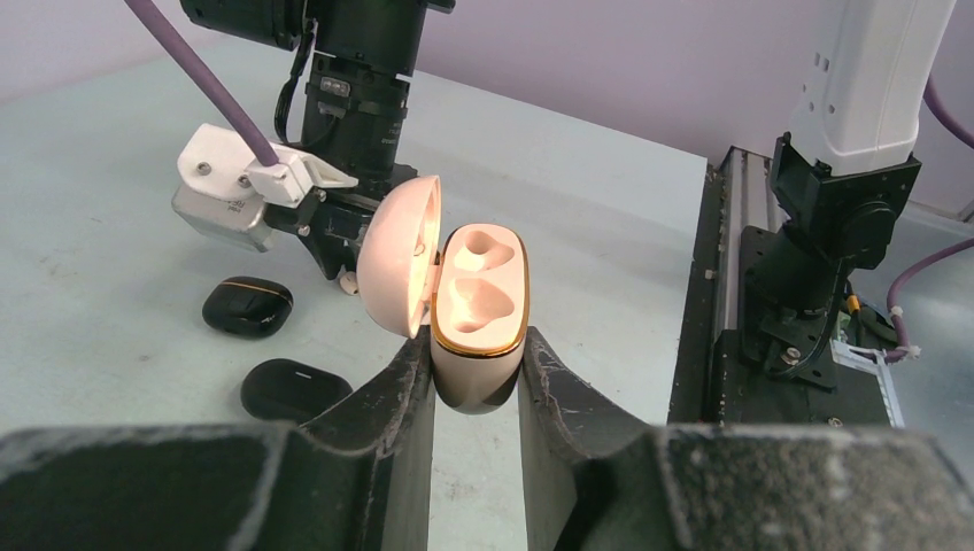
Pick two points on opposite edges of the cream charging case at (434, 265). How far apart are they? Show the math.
Actual span: about 4.8 cm
Edges: (381, 203), (518, 362)
Span in the image = sqrt((518 - 381)^2 + (362 - 203)^2) = 210 px
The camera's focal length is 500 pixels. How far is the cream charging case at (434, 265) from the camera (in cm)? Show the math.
Distance = focal length * actual span / span in the image = 500 * 4.8 / 210 = 11.4 cm
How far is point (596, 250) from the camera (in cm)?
46.1
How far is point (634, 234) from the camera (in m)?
0.490
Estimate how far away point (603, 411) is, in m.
0.085
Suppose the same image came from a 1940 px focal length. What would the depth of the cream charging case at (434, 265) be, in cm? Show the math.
Distance = focal length * actual span / span in the image = 1940 * 4.8 / 210 = 44.3 cm
